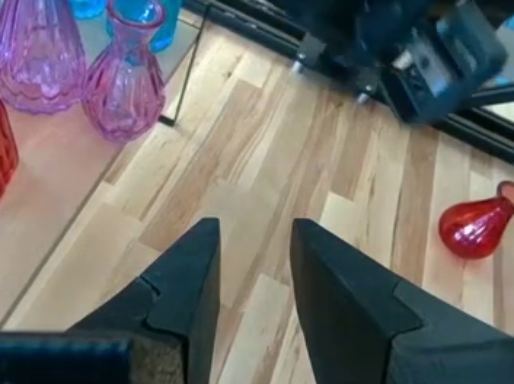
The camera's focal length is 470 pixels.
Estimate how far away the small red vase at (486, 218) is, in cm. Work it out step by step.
Actual size ≈ 5.4 cm
Endpoints: (478, 201), (499, 243)
Apparent size = √((499 - 478)² + (243 - 201)²) = 47 px
Depth = focal length × actual size / apparent size = 470 × 5.4 / 47 = 54.0 cm
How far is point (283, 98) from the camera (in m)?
0.658
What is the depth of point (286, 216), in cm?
54.0
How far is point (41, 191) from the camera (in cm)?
32.0
